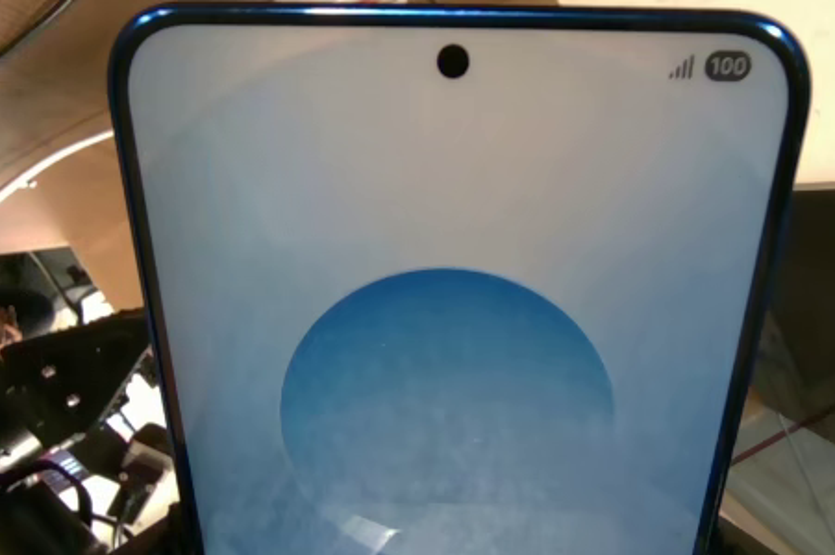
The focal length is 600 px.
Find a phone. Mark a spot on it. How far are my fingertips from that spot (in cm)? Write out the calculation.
Where the fingertips would meet: at (443, 546), depth ≈ 9.5 cm
Phone: at (458, 193), depth ≈ 6.8 cm
Ahead = object depth − fingertip depth = 6.8 − 9.5 = -2.7 cm
Right of the fingertips ≈ 0.2 cm
Down from the fingertips ≈ -5.0 cm
Distance = √(ahead² + right² + down²) = √((-2.7)² + 0.2² + (-5.0)²) = 5.7 cm
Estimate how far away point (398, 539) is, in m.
0.086
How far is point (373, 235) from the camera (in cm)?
7.0
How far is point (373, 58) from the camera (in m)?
0.064
